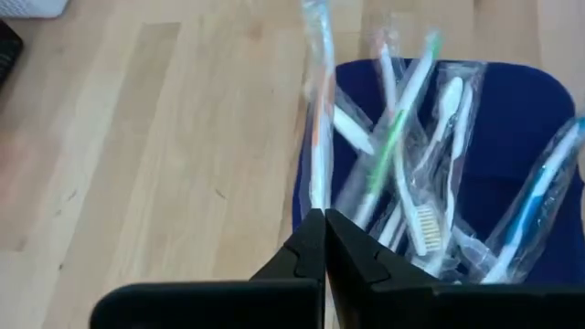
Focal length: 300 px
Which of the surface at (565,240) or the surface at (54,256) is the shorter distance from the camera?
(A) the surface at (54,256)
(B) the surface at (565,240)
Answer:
B
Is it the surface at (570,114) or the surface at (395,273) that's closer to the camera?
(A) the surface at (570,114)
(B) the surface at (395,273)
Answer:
B
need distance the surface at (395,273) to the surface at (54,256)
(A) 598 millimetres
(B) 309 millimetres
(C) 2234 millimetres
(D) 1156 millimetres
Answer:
B
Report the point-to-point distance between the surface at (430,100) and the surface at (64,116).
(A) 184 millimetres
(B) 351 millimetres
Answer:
B
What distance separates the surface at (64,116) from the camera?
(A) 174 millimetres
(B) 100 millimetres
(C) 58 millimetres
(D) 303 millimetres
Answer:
D
